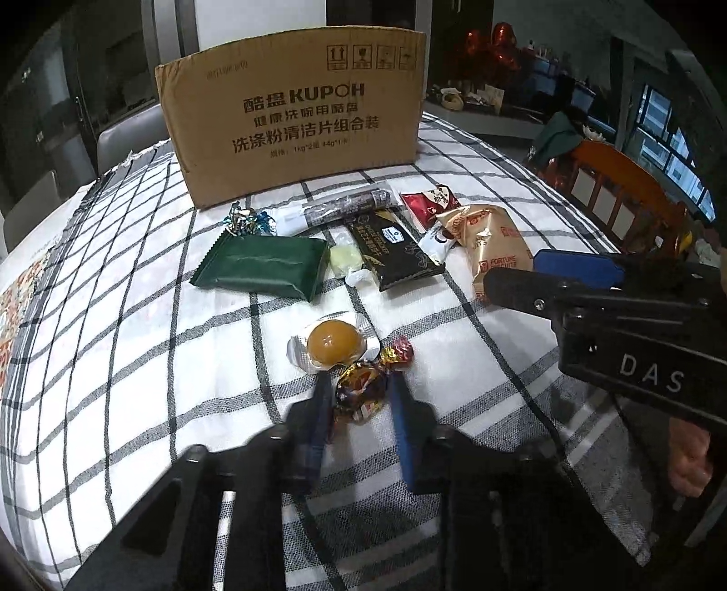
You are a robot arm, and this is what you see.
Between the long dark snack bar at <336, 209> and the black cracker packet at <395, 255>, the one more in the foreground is the black cracker packet.
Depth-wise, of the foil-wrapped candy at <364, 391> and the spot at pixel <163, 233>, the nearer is the foil-wrapped candy at <364, 391>.
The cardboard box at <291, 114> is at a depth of 18.9 centimetres.
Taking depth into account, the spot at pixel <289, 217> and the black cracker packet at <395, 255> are 8.6 centimetres apart.
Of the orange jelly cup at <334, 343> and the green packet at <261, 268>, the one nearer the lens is the orange jelly cup.
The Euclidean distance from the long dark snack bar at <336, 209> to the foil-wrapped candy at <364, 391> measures 13.3 centimetres.
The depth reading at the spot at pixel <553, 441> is 11.0 centimetres.
